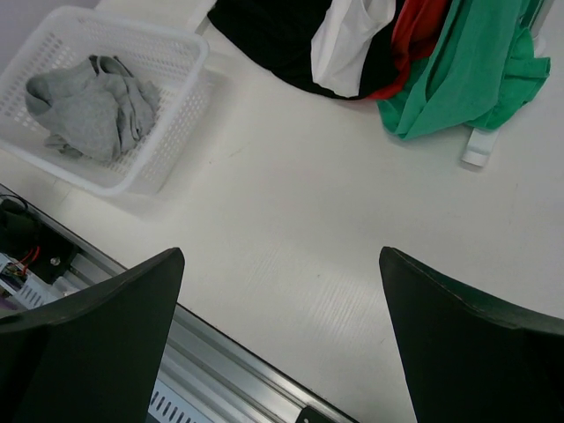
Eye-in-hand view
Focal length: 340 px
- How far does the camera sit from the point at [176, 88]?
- 0.593 m.
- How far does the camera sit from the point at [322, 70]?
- 0.485 m.
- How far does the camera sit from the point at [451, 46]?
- 0.317 m.
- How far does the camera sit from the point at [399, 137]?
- 0.479 m.
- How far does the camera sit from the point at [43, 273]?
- 0.527 m.
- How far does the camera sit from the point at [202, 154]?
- 0.546 m.
